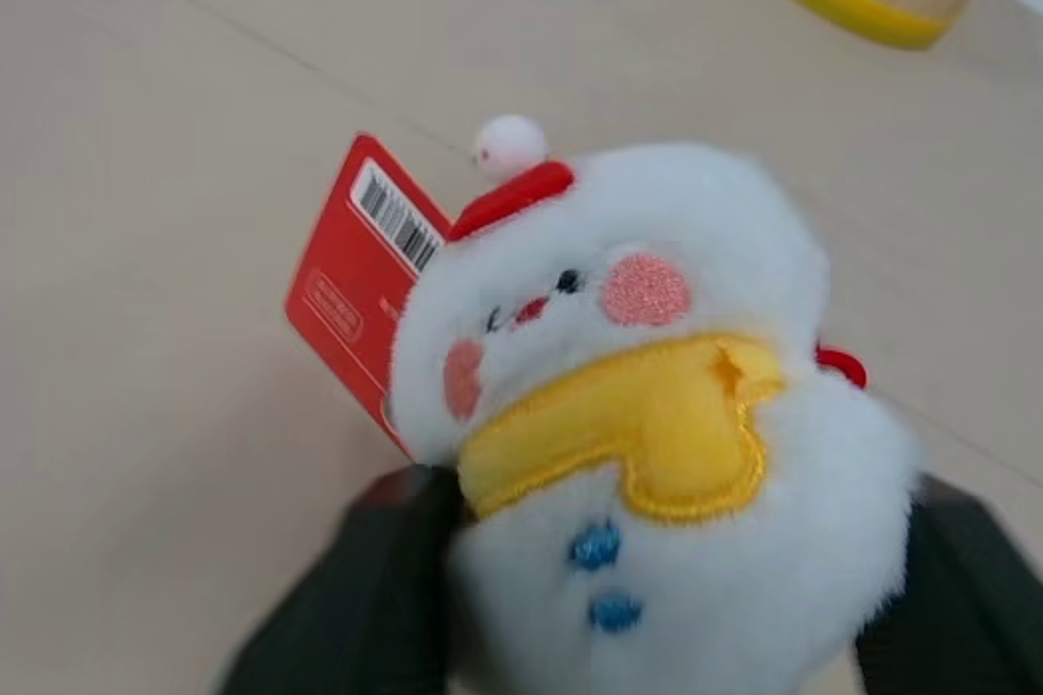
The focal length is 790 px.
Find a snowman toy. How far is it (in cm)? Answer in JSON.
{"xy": [687, 494], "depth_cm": 7.2}
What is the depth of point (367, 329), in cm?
14.0
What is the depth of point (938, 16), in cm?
40.7
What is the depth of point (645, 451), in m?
0.07
